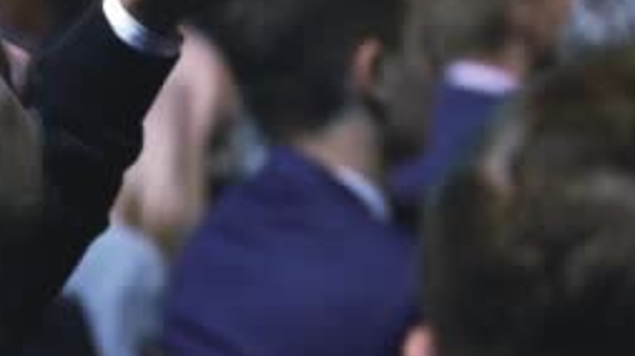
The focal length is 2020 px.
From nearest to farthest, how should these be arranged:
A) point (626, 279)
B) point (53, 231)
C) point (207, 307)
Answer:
point (626, 279), point (53, 231), point (207, 307)

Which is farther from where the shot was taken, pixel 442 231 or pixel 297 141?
pixel 297 141

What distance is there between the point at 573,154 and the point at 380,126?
2252mm

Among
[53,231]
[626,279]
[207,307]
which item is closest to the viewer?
[626,279]

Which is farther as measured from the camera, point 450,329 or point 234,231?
point 234,231

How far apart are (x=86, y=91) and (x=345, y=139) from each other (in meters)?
1.35

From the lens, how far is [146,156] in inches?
166

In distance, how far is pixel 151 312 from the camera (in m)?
3.58

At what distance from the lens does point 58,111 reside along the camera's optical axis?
2.03m

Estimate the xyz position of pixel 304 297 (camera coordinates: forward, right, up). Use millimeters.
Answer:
(3006, -19, -177)

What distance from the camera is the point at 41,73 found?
6.75 feet

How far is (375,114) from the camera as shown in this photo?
3375mm

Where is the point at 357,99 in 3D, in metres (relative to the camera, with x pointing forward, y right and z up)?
(3.36, 0.07, 0.13)

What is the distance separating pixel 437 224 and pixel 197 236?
2054 mm

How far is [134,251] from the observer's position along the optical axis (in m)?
3.61

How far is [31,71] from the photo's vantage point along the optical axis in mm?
1980

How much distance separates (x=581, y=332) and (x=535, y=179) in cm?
9

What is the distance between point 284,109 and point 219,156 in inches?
49.4

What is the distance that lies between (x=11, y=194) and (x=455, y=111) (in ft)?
8.89

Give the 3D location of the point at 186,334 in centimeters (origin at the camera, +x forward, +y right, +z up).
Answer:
(313, -20, -24)

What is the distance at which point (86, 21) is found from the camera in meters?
2.01

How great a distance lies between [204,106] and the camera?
4.41 m

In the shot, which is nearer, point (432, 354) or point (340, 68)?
point (432, 354)
